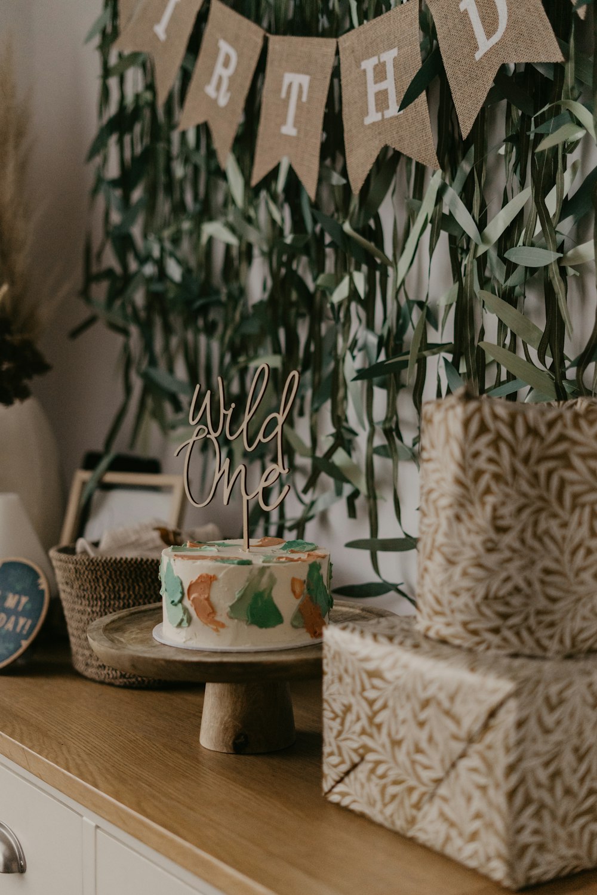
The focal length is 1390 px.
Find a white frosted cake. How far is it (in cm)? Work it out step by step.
Position in the image: (245, 593)
Edges: (163, 597), (329, 592)
Span in the image = √((329 − 163)² + (597 − 592)²) = 166 px
True span ≈ 15.3 cm
Depth = focal length × true span / span in the image = 1390 × 15.3 / 166 = 128.1 cm
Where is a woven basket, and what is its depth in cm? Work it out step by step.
Position in the image: (102, 599)
Edges: (98, 556), (107, 682)
Span in the image = √((107 − 98)² + (682 − 556)²) = 126 px
True span ≈ 14.0 cm
Depth = focal length × true span / span in the image = 1390 × 14.0 / 126 = 154.4 cm
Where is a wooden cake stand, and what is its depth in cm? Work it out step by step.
Position in the image: (227, 676)
Edges: (89, 644), (317, 676)
Span in the image = √((317 − 89)² + (676 − 644)²) = 230 px
True span ≈ 21.9 cm
Depth = focal length × true span / span in the image = 1390 × 21.9 / 230 = 132.4 cm
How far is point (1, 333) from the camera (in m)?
1.91
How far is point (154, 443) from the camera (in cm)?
195.4
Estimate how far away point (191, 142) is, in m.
1.78
